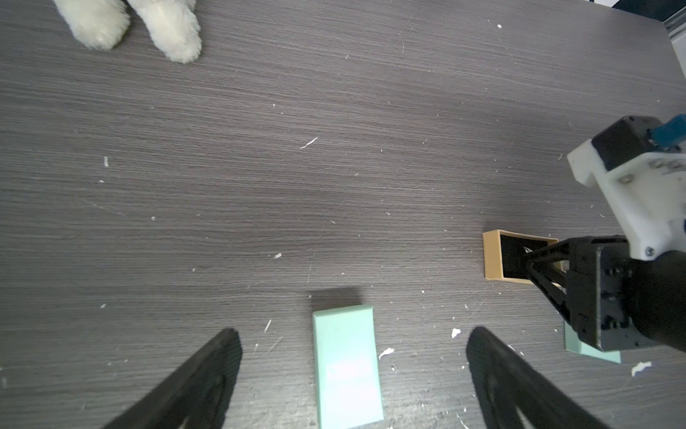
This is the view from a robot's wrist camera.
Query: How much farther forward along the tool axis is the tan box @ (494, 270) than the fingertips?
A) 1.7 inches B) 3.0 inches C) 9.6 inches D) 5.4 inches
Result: D
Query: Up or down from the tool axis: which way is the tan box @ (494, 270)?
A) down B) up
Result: A
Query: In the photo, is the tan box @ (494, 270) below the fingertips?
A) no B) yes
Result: A
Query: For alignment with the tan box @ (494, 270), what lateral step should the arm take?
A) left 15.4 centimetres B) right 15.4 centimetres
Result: B
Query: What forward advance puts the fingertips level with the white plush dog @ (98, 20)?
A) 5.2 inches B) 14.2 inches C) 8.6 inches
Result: C
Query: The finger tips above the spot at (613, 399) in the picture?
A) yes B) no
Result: A
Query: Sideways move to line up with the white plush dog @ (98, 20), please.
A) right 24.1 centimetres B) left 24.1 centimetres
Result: B
